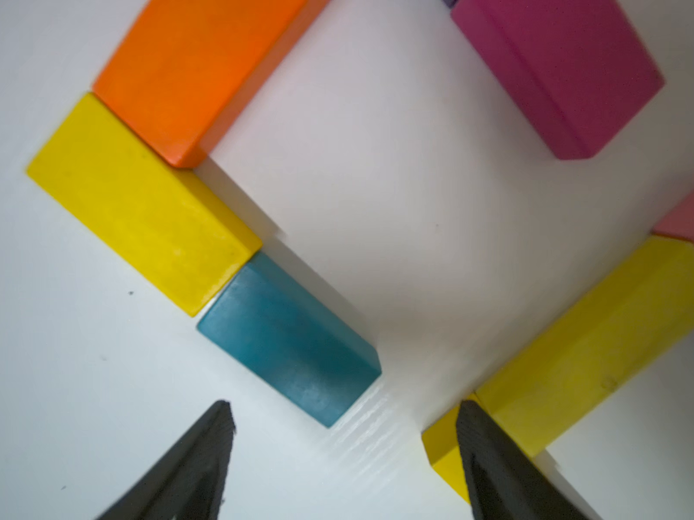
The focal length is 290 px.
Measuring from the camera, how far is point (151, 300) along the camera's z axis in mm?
101

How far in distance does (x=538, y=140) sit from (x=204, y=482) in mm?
146

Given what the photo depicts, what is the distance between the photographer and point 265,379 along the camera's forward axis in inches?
3.91

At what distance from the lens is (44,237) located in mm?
92

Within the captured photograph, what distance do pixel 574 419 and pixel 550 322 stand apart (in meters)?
0.034

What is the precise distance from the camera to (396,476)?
13.1 centimetres

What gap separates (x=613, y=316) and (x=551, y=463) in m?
0.077

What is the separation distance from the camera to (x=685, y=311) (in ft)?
0.353

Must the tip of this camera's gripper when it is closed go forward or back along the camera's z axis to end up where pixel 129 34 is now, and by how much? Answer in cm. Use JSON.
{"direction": "back", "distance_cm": 2.1}

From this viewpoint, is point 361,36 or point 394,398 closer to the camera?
point 361,36

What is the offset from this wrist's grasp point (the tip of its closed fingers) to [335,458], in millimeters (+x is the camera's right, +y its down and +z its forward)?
(-3, 29, 30)

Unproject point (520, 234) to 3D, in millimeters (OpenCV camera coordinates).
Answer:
(64, -9, 110)

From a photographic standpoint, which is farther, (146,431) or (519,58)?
(146,431)

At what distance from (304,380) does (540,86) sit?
0.370 feet

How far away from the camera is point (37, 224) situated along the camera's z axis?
0.091 m

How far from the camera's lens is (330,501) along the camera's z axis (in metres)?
0.130

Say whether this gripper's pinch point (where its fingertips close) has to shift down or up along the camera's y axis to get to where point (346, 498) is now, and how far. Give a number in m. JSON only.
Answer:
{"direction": "down", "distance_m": 0.050}

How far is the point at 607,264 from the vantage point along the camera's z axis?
117 millimetres

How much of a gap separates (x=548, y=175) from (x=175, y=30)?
124mm

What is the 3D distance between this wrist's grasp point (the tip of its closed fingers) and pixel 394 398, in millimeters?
34

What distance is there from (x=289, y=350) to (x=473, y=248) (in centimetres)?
7.5

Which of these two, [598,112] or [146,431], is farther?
[146,431]

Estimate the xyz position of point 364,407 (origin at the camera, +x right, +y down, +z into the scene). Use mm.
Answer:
(7, 57, 121)

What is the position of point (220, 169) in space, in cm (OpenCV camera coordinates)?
(-4.2, -2.8, 9.5)

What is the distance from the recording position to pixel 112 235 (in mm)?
83
